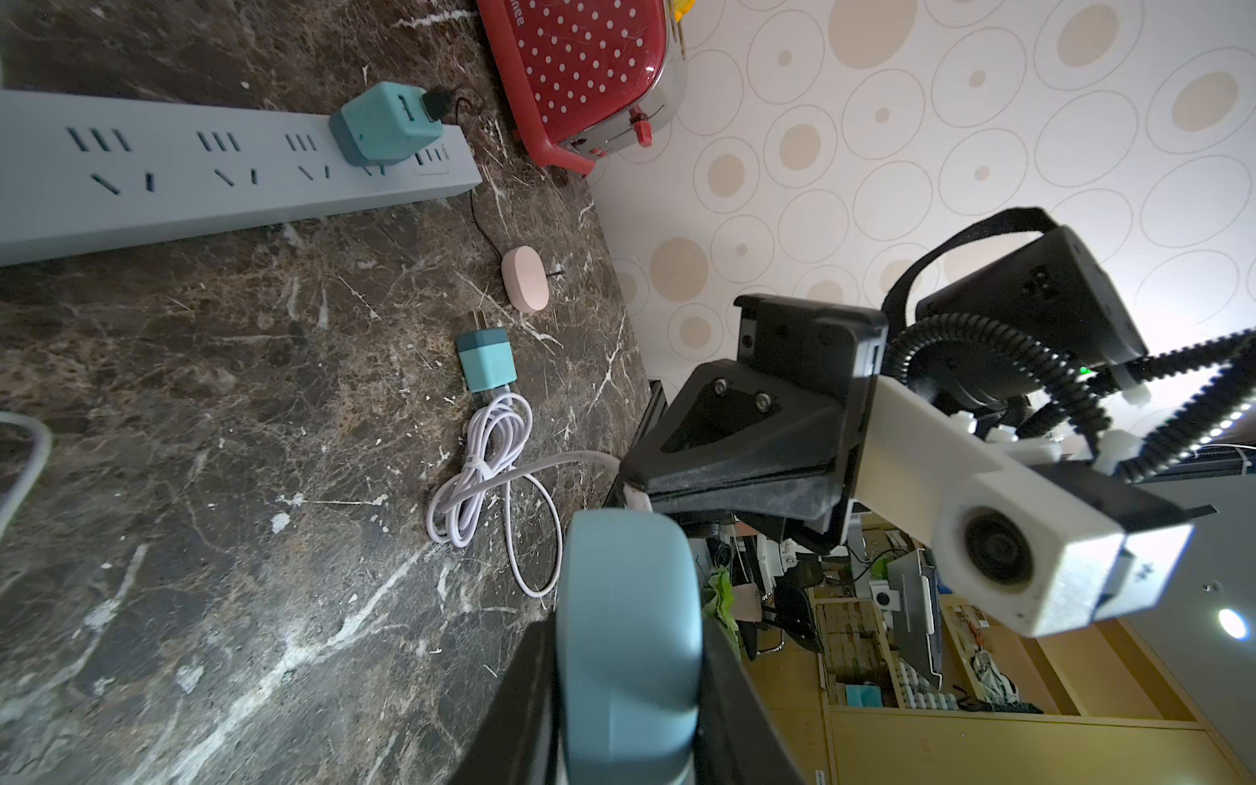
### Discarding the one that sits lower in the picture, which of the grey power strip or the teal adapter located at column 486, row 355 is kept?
The grey power strip

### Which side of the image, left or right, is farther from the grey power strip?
Right

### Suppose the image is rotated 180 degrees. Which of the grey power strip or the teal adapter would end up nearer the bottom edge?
The grey power strip

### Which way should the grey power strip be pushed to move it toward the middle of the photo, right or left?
Right

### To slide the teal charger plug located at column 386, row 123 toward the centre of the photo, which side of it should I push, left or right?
Left

